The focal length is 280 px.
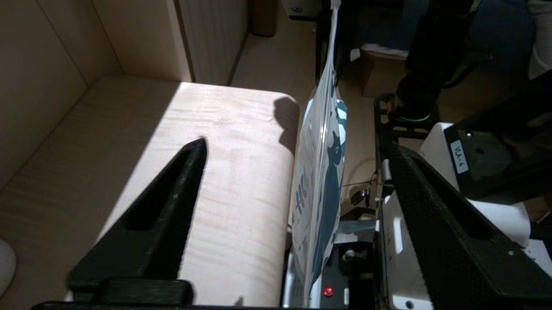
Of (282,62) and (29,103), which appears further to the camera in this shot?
(282,62)

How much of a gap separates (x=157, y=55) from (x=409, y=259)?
493mm

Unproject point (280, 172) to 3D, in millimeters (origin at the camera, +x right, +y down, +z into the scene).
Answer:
(5, 18, 388)

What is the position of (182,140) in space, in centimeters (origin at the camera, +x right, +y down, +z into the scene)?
(-13.8, -2.8, 41.1)

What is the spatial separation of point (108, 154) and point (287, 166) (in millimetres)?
252

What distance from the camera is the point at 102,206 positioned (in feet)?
1.124

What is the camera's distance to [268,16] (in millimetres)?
1982

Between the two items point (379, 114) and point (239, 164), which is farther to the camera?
point (379, 114)

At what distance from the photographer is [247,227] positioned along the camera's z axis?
33.4 centimetres

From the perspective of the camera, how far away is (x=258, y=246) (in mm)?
321

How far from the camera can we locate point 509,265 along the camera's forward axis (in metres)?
0.068

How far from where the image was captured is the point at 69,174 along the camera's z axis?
14.51 inches

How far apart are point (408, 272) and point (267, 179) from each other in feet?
0.748

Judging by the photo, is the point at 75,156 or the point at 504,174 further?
the point at 75,156

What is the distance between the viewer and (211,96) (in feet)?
1.559

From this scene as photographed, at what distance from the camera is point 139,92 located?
0.472 metres

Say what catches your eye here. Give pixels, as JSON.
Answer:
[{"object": "bag", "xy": [321, 172]}]

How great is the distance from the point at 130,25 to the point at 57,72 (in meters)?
0.127
